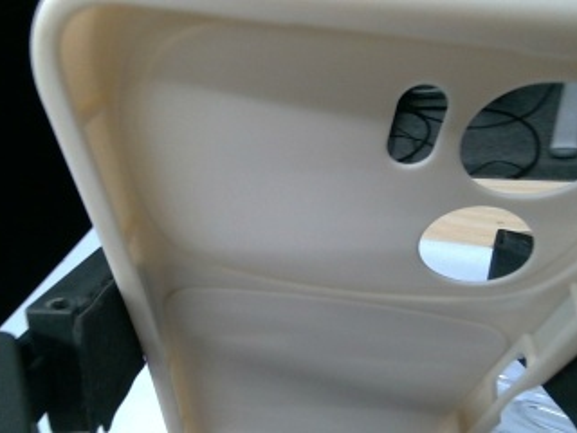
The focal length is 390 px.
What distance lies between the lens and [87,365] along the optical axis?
6.8 centimetres

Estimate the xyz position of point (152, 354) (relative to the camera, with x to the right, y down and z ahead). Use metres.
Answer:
(-0.030, 0.030, 0.085)

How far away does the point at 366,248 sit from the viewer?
70 mm

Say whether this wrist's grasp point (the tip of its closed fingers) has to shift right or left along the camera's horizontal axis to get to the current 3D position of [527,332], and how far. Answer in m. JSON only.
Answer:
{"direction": "right", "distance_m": 0.039}

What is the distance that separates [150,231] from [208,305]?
0.021 metres

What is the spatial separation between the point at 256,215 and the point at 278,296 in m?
0.020

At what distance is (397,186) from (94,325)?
5.7 cm

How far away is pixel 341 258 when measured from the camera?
7.2 cm

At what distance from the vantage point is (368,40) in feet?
0.165

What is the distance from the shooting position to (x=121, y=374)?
3.06 inches

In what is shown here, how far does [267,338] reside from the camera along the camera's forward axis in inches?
3.42

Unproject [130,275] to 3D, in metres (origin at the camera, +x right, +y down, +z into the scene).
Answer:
(-0.029, 0.011, 0.072)

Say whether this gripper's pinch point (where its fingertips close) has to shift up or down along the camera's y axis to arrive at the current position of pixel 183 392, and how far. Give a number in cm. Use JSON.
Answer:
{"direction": "down", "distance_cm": 4.2}

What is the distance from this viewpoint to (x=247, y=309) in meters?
0.082

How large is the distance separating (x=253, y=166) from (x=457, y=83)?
3.2 cm

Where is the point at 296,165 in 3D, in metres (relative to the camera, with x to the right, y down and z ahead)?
(0.001, -0.008, 0.062)

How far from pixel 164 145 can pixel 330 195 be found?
0.028 metres

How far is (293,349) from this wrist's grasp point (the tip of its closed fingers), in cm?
3.5

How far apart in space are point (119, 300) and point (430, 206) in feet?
0.196

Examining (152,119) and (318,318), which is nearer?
(152,119)

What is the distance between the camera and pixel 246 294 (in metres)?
0.080

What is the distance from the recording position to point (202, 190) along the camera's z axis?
67mm

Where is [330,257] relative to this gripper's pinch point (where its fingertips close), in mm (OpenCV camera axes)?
(0, 1, -41)
